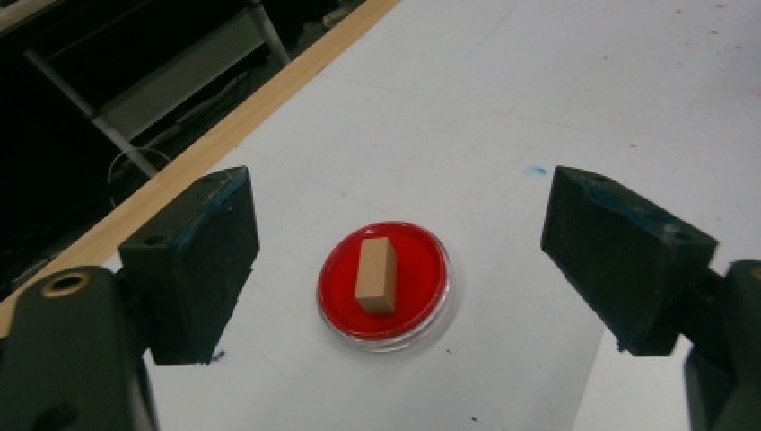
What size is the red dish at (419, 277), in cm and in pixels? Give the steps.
Real span: about 7.6 cm
Edge pixels: (318, 281), (447, 281)
Span in the image = 447 - 318 = 129 px
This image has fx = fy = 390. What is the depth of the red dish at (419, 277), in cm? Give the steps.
Distance = focal length * real span / span in the image = 390 * 7.6 / 129 = 23.0 cm
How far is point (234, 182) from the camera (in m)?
0.096
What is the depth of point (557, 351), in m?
0.185
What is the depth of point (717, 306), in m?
0.065
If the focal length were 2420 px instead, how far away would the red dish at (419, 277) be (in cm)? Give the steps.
Distance = focal length * real span / span in the image = 2420 * 7.6 / 129 = 142.6 cm
